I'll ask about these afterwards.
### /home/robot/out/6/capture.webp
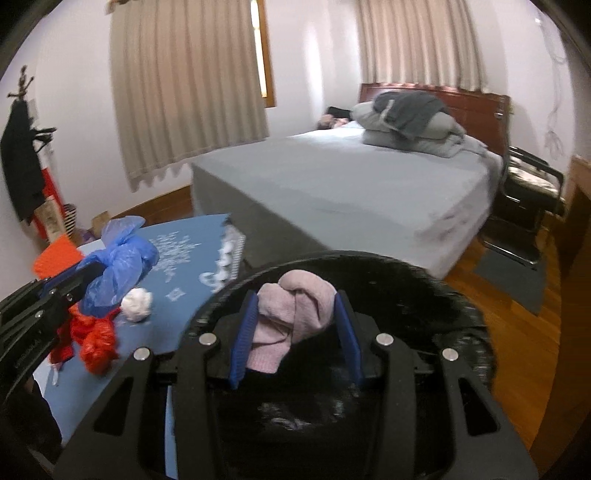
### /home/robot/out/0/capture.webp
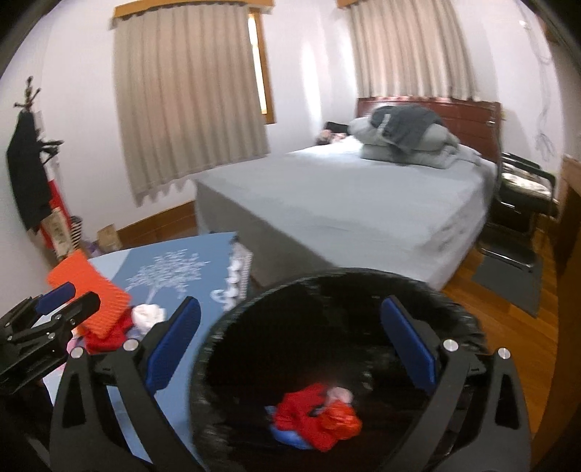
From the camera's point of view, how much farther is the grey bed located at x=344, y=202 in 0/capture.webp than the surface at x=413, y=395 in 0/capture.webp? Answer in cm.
Roughly 51.0 cm.
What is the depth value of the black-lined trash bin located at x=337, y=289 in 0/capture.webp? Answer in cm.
Roughly 32.6 cm.
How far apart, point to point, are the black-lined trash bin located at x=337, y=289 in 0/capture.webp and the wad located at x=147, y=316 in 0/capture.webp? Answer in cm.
Roughly 28.9 cm.
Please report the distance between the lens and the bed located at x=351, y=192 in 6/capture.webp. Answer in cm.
Roughly 65.9 cm.
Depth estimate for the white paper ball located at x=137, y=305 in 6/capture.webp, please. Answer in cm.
Roughly 25.1 cm.
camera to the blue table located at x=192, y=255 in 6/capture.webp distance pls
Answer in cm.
Roughly 39.4 cm.
